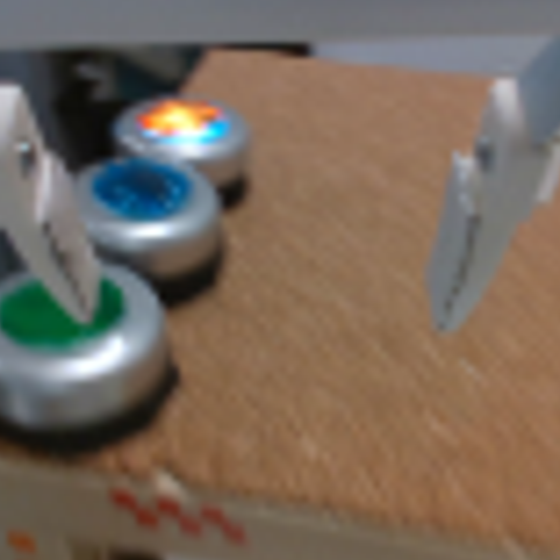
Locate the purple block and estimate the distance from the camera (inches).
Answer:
No purple block in view
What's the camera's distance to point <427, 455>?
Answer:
10.4 inches
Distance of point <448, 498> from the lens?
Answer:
9.8 inches
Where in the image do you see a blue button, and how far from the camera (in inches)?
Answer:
<154, 211>, 12.2 inches
